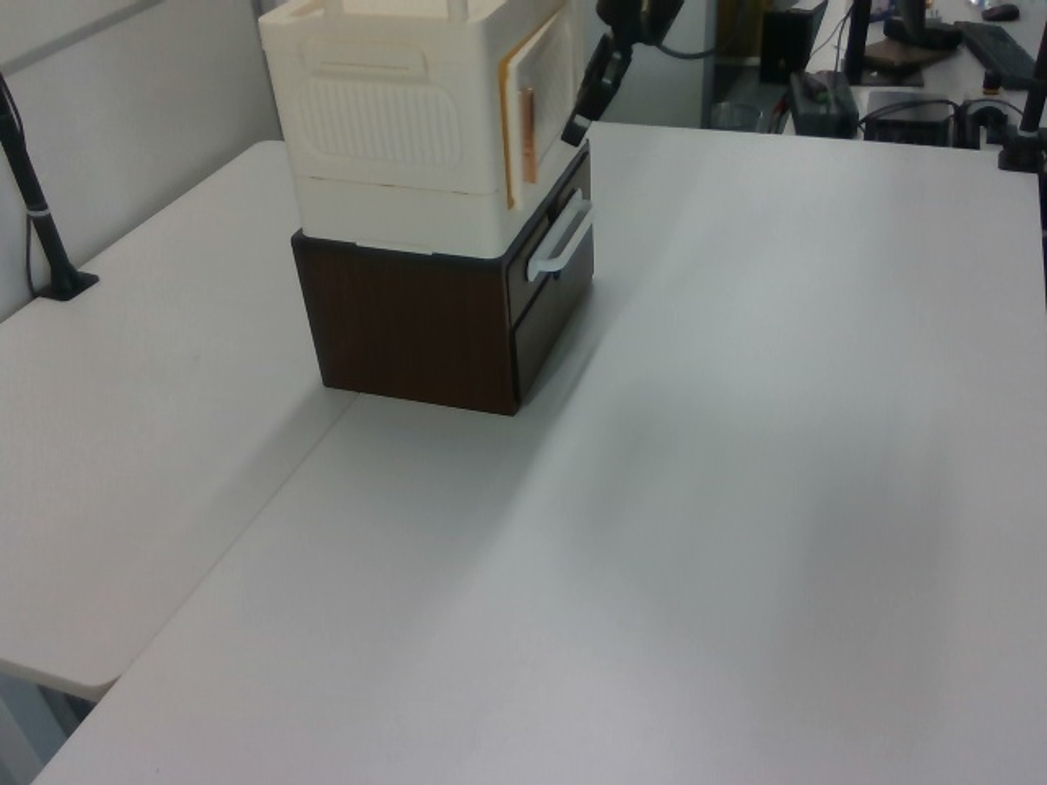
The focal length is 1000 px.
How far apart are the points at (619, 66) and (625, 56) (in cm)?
1.1
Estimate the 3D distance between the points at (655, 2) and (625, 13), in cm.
2.9
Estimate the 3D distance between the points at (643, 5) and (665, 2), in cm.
2.0
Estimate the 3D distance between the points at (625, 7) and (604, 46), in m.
0.05
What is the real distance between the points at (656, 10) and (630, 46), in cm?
4.1
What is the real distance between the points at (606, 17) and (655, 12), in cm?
4.8
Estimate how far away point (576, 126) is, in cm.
103.4
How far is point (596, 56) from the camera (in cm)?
99.1
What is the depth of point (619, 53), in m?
0.97
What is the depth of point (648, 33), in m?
0.96
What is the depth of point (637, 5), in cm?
94.0
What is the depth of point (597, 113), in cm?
100.3
